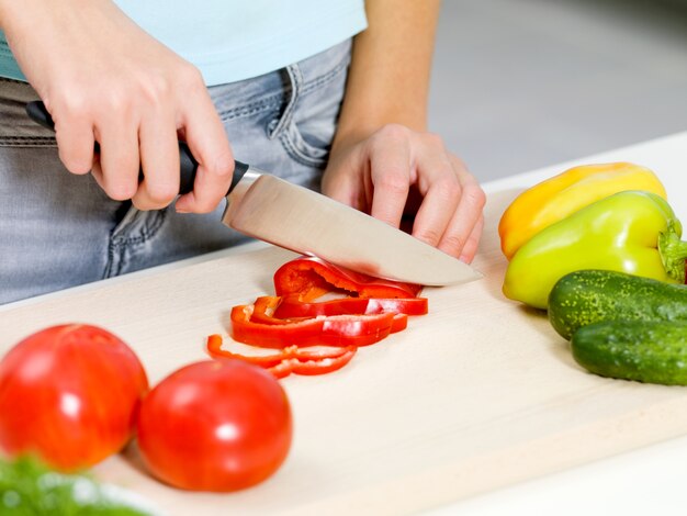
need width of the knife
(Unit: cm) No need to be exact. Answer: 4
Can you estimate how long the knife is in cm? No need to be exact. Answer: 30
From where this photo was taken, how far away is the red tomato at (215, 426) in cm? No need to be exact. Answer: 83
